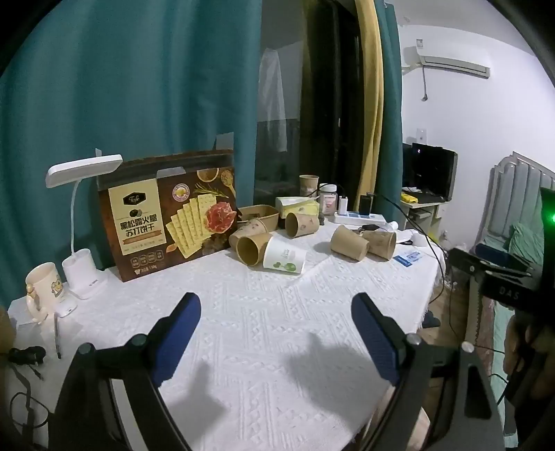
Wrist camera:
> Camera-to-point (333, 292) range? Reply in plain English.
Close to 0.400 meters.
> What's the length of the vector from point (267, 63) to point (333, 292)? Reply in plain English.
Roughly 1.608 meters in a straight line.
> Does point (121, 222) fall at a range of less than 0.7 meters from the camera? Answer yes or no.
yes
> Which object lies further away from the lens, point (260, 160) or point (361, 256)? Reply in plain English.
My answer is point (260, 160).
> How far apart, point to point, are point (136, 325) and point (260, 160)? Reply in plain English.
I'd say 1.308 meters.
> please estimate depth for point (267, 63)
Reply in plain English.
Approximately 1.193 meters.
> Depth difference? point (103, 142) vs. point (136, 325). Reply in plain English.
About 0.055 meters.
